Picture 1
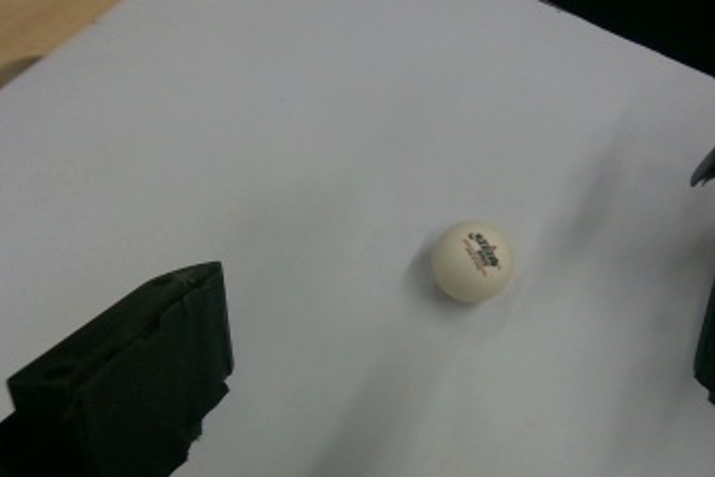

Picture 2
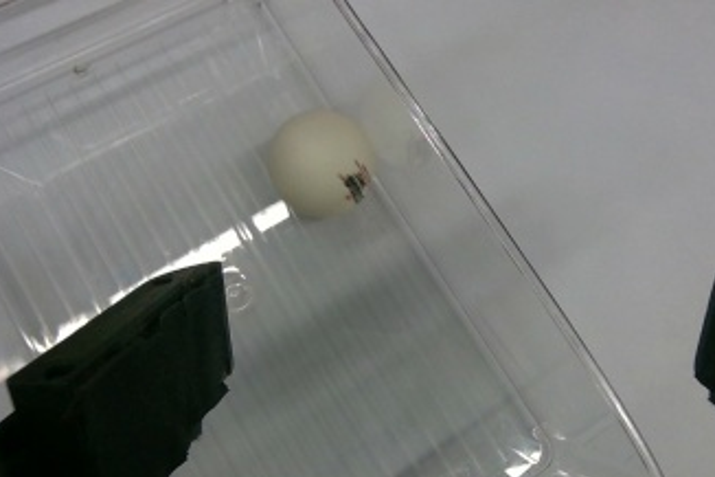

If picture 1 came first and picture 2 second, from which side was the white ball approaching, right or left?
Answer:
right
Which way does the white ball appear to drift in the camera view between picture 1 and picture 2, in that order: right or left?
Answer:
left
